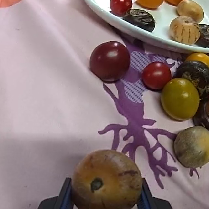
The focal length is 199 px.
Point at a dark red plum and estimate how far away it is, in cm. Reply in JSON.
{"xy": [110, 60], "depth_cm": 17.6}
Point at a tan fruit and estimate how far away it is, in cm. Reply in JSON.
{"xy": [194, 147], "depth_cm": 16.2}
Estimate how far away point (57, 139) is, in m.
0.170
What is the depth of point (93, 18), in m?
0.229
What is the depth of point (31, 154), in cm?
16.1
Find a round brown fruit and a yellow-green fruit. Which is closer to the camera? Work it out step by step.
Round brown fruit: at (106, 184), depth ≈ 9.9 cm
Yellow-green fruit: at (180, 98), depth ≈ 17.3 cm
Compare the depths: 9.9 < 17.3
Answer: round brown fruit
